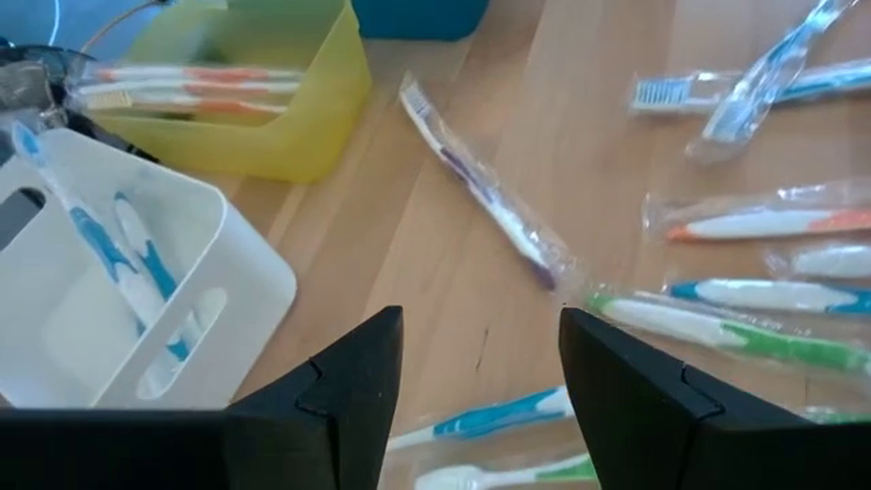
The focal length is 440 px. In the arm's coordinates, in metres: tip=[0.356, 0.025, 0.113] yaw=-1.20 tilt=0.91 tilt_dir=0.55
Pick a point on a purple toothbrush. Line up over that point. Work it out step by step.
Purple toothbrush: pixel (483, 204)
Going straight down, the gripper lands at: (515, 412)
Gap right in the image ≈ -0.008 m
Gap up in the image ≈ 0.119 m
Image right, in the arm's axes = (cos(yaw), sin(yaw)) = (cos(-1.20), sin(-1.20)) = (0.362, -0.932)
Image up, in the arm's axes = (-sin(yaw), cos(yaw)) = (0.932, 0.362)
Move = gap right × image right + gap up × image up = -0.008 × (0.362, -0.932) + 0.119 × (0.932, 0.362) = (0.108, 0.051) m
Goal = tip + move = (0.356, 0.025) + (0.108, 0.051) = (0.464, 0.076) m
Length of the move = √(0.108² + 0.051²) = 0.119 m
Lined up already (within 0.02 m)? 0.119 ≥ 0.02, so no
